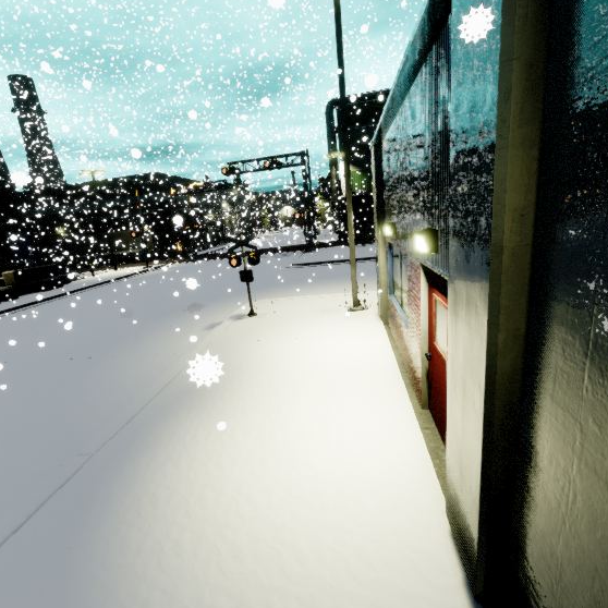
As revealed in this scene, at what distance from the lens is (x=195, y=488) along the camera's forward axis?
4363 mm

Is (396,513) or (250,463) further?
(250,463)

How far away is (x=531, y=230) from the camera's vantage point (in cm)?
208

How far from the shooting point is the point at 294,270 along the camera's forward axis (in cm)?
2458

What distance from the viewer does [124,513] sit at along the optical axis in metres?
4.05

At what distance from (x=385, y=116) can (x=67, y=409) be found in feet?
29.3

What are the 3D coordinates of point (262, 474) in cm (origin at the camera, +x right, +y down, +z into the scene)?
(-56, 226, 451)

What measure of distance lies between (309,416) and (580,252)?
15.6 feet

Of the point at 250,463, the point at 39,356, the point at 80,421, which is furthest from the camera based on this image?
the point at 39,356

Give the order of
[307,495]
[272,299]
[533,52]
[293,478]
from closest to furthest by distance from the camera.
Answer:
[533,52], [307,495], [293,478], [272,299]

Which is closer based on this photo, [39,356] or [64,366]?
[64,366]

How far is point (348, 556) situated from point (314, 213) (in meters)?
31.6

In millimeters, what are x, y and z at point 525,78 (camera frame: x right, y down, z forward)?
(1149, -1166, 1908)

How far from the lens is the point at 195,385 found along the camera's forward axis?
7395 mm

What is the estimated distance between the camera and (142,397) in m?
6.99

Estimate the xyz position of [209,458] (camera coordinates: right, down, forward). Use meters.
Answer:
(-1.38, 2.25, 4.94)

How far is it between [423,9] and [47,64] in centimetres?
749

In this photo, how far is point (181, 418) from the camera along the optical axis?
19.9 feet

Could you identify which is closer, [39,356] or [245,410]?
[245,410]

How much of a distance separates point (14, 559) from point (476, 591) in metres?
4.62

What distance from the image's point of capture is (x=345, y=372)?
7325 millimetres

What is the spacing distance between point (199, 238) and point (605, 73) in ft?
196

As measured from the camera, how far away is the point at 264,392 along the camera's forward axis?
6752mm
